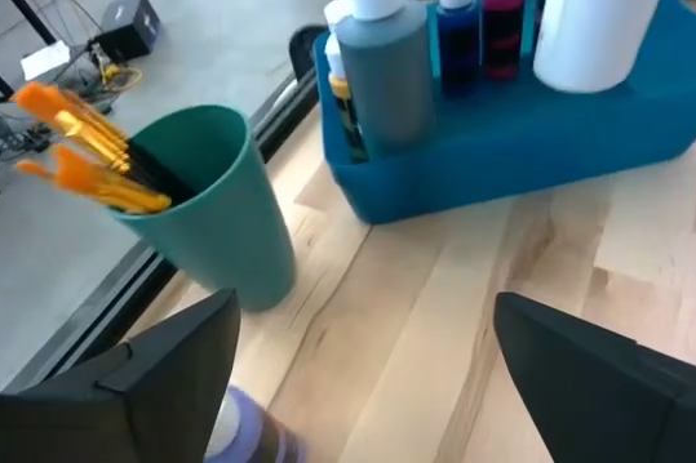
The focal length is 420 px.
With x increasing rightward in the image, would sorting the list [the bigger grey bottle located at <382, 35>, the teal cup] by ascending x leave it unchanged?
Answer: No.
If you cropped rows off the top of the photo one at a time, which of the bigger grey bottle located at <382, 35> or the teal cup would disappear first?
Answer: The bigger grey bottle.
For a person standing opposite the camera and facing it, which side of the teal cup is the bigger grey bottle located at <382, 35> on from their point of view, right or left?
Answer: Left.
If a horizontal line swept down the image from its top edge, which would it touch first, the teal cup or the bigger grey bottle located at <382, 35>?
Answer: The bigger grey bottle.
